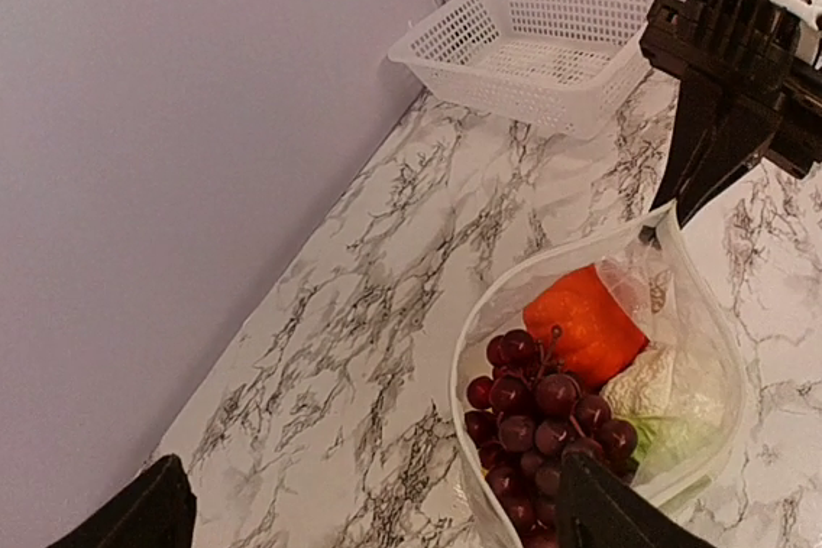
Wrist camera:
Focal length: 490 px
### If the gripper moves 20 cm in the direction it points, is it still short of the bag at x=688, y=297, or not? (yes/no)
no

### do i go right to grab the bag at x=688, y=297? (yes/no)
yes

